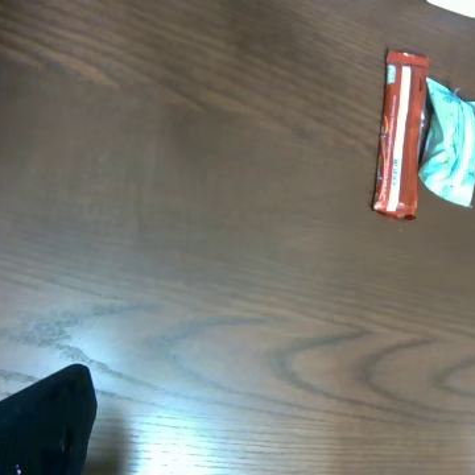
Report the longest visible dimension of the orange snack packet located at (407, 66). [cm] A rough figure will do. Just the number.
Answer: 18
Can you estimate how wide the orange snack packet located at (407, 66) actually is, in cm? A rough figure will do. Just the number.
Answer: 4
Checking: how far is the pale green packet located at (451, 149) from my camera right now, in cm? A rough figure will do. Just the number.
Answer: 45
